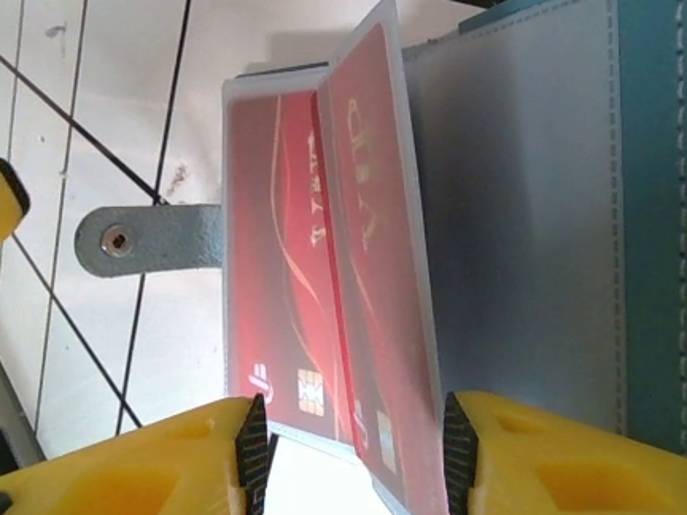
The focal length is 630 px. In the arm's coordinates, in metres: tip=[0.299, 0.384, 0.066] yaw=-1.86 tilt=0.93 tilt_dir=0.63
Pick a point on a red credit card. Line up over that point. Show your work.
Red credit card: pixel (376, 216)
Spot straight below the gripper: (408, 410)
Error right in the image ≈ -0.007 m
Error up in the image ≈ 0.031 m
Image right, in the arm's axes = (cos(yaw), sin(yaw)) = (cos(-1.86), sin(-1.86)) = (-0.285, -0.958)
Image up, in the arm's axes = (-sin(yaw), cos(yaw)) = (0.958, -0.285)
Move = error right × image right + error up × image up = -0.007 × (-0.285, -0.958) + 0.031 × (0.958, -0.285) = (0.032, -0.002) m
Target = tip + move = (0.299, 0.384) + (0.032, -0.002) = (0.331, 0.382) m
Length of the move = √(0.032² + (-0.002)²) = 0.032 m
Lined up before moving (within 0.02 m)? 0.032 ≥ 0.02, so no
